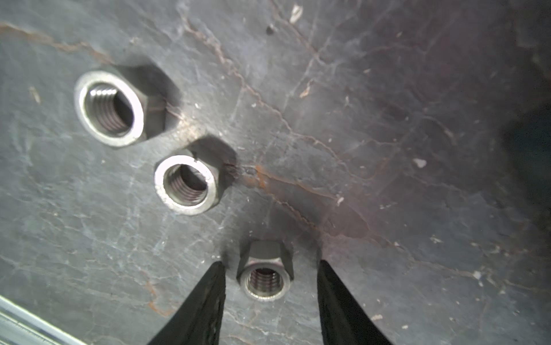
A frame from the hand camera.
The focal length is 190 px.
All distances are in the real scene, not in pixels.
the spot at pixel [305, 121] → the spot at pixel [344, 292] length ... 62 mm
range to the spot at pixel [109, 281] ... 108 mm
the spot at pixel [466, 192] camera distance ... 83 mm
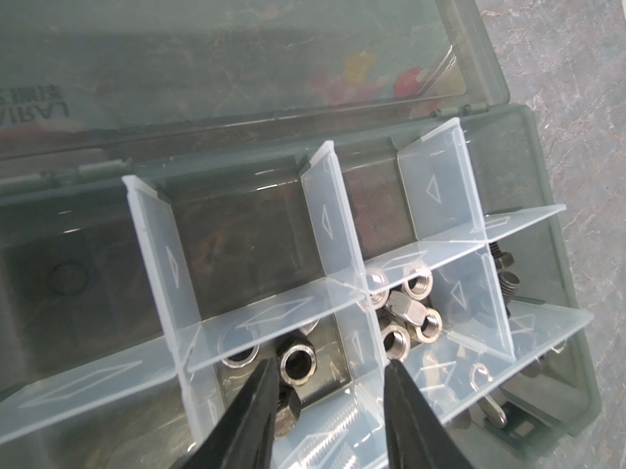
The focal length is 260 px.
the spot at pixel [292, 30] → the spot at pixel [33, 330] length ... 201 mm
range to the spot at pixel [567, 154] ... 242 mm
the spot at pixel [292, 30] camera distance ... 167 mm
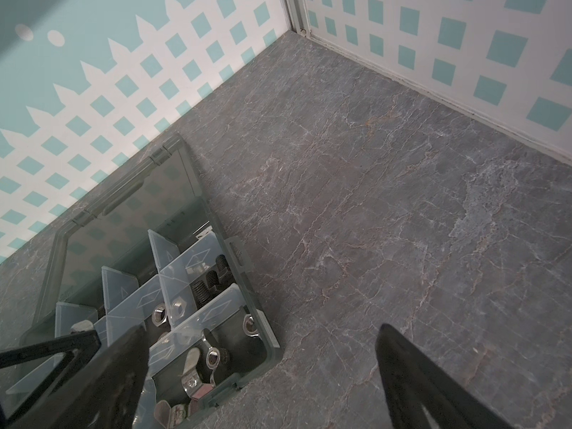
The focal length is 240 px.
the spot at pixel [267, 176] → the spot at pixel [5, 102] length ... 458 mm
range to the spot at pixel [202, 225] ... 329 mm
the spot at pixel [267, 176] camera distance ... 339 mm
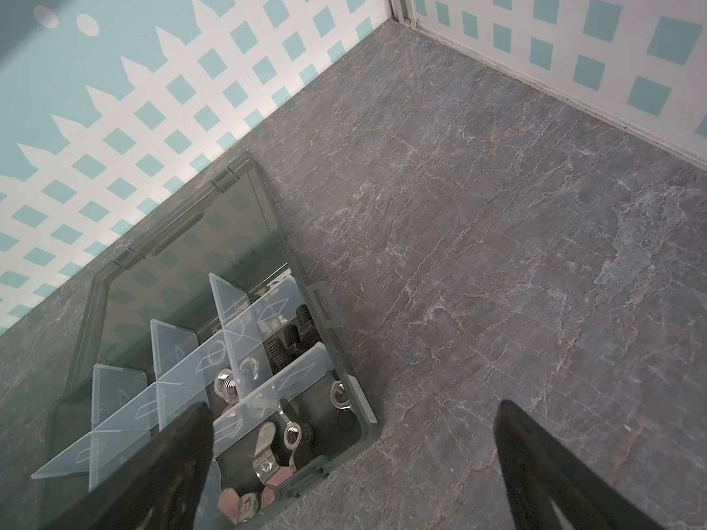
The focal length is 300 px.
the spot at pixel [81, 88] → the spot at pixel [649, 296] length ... 644 mm
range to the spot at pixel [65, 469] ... 285 mm
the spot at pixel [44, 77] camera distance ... 369 mm
